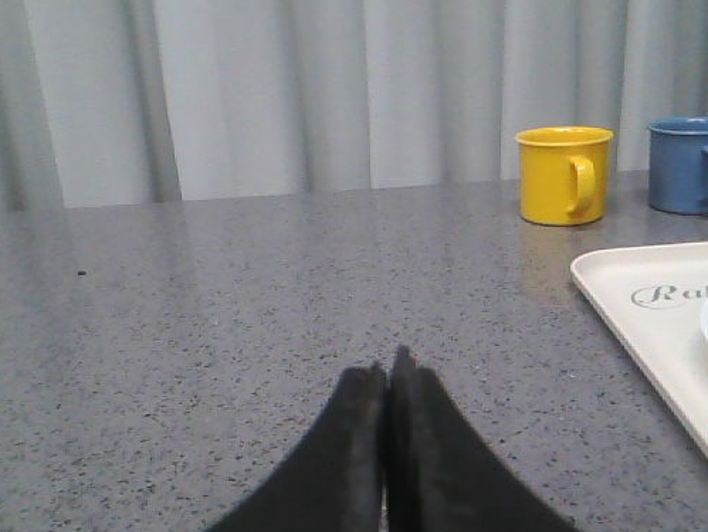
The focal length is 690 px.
- Seen from the camera, which is farther off, pixel (407, 409) or pixel (87, 138)?
- I'd go with pixel (87, 138).
- Work out how far pixel (498, 260) is from the camera's viewpoint. A rough figure will do.
- It's roughly 488 millimetres from the lens.
- I want to know how far pixel (622, 281) is from the camera. A rough figure will do.
- Pixel (622, 281) sits about 427 millimetres away.
